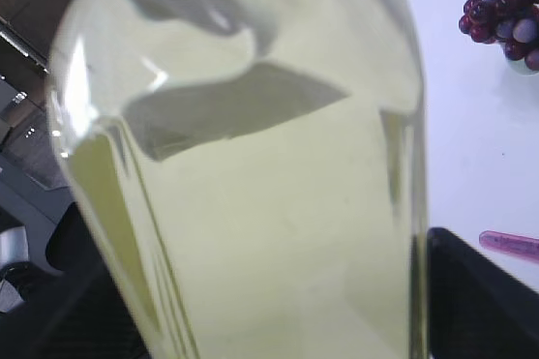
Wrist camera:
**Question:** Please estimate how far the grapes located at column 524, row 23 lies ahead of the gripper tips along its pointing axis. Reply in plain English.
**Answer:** 27.6 cm.

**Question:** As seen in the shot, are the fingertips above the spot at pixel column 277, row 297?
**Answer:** Yes.

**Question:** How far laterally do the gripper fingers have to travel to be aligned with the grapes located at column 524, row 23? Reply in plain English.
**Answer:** About 20.1 cm right.

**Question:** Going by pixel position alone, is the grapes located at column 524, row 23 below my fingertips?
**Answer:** No.

